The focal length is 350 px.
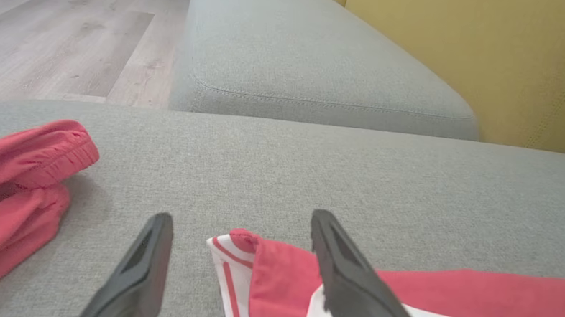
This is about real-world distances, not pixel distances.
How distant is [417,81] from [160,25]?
1716mm

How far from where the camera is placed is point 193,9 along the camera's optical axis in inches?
40.57

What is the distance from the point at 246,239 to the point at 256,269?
0.018m

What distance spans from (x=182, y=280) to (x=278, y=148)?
0.183 metres

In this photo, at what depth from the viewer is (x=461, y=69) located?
820 millimetres

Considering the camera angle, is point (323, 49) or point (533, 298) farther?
point (323, 49)

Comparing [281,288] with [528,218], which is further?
[528,218]

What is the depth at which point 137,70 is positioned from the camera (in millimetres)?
1395

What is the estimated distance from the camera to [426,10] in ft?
3.239

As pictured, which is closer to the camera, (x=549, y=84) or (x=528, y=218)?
(x=528, y=218)

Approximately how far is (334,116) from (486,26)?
1.373 ft

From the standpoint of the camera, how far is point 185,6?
8.203 feet

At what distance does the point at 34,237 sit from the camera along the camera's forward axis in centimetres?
18.9

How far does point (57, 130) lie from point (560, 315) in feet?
1.068

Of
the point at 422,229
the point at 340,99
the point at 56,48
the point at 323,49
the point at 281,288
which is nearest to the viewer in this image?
the point at 281,288

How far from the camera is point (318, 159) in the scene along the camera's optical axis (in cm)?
34.5

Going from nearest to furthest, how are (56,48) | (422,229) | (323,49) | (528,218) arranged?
(422,229) → (528,218) → (323,49) → (56,48)

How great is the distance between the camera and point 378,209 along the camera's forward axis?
0.290 metres

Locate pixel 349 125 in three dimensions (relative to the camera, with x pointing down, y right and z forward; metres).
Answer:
(-0.055, 0.111, 0.613)

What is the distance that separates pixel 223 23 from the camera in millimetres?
803

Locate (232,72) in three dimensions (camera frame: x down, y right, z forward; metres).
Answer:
(-0.143, -0.084, 0.592)

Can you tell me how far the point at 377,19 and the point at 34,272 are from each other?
127.6 cm

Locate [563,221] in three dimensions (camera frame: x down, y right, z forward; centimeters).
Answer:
(5.7, 25.0, 33.1)
